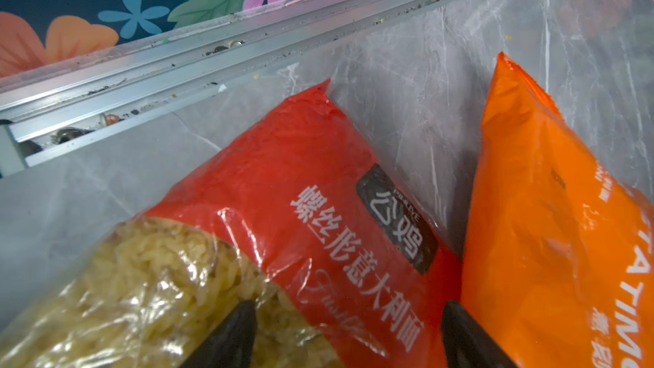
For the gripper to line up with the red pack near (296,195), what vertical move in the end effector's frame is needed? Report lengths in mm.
Go 34 mm up.

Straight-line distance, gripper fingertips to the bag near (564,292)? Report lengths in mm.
Distance is 101 mm.

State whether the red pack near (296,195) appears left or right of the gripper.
I'd say left.

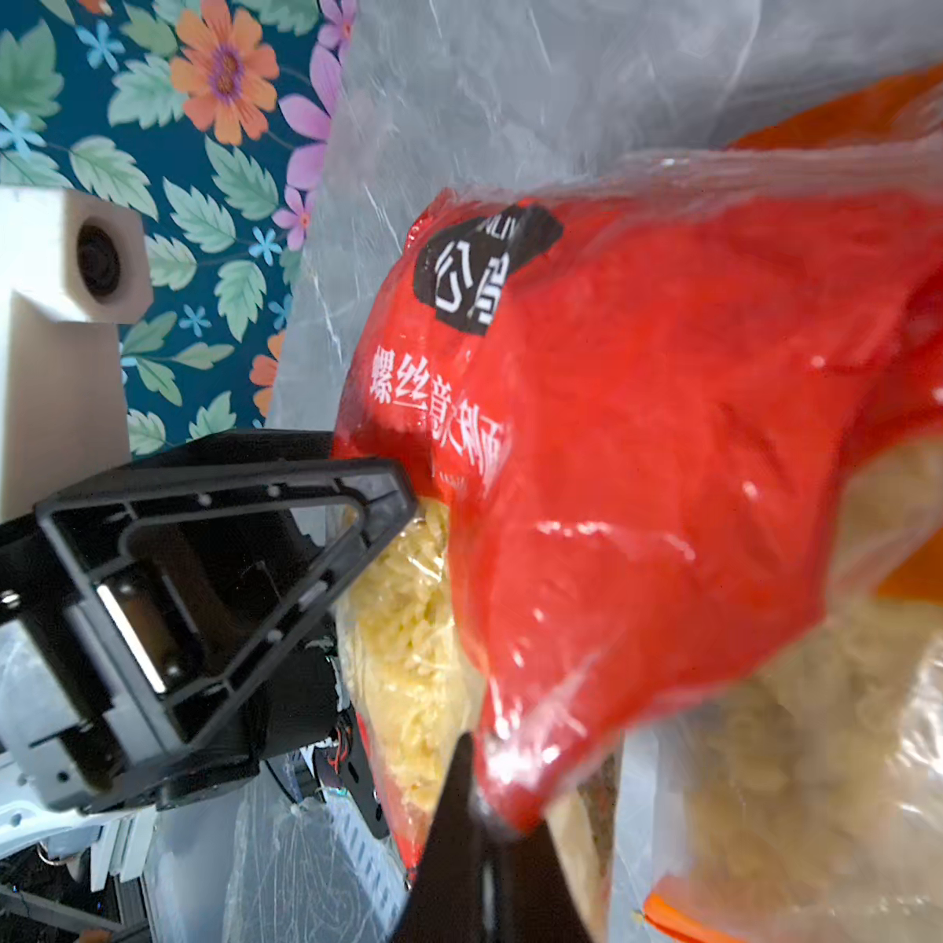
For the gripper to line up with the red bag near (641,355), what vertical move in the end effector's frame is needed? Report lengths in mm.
Go 66 mm up.

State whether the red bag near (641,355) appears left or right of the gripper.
I'd say right.

